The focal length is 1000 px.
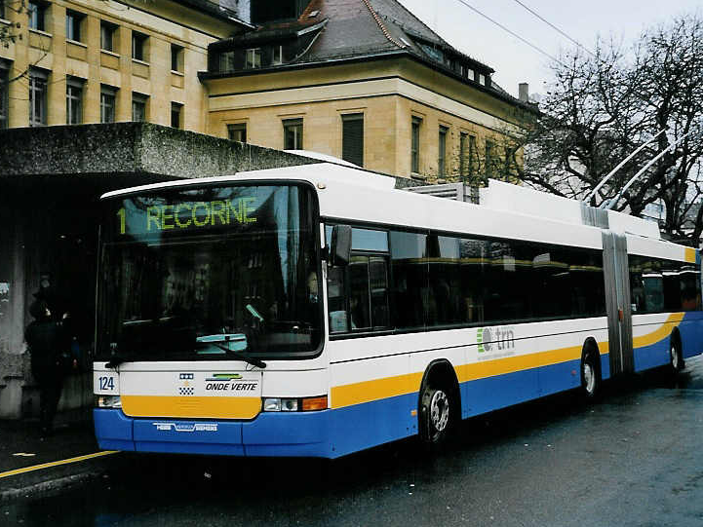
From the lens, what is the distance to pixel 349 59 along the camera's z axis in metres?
42.5

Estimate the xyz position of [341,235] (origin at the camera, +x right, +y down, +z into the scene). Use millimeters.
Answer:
(-81, -236, 8368)

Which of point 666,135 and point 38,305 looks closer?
point 38,305

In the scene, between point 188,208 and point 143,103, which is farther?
point 143,103

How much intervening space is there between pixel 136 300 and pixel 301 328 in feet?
5.27

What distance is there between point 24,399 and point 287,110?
33191 millimetres

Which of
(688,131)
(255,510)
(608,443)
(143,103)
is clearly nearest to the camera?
(255,510)

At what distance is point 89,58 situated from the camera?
35670 millimetres

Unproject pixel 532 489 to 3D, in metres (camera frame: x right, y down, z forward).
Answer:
(1.53, 1.91, 8.48)

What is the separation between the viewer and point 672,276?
65.2 ft

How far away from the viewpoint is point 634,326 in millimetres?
17394

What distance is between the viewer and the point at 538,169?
35.5 meters

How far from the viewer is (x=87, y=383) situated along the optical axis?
538 inches

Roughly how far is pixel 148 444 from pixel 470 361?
13.0 ft

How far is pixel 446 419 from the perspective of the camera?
414 inches

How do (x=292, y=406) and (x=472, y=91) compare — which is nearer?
(x=292, y=406)

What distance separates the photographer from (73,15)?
34.6 m

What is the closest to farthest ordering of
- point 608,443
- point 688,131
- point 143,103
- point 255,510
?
point 255,510 < point 608,443 < point 688,131 < point 143,103

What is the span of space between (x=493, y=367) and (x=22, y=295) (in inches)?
243

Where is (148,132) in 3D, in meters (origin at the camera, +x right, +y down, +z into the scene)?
(-2.23, -1.44, 11.08)

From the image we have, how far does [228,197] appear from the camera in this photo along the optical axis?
28.2 feet

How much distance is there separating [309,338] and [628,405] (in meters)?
7.86

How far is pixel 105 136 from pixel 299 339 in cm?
420
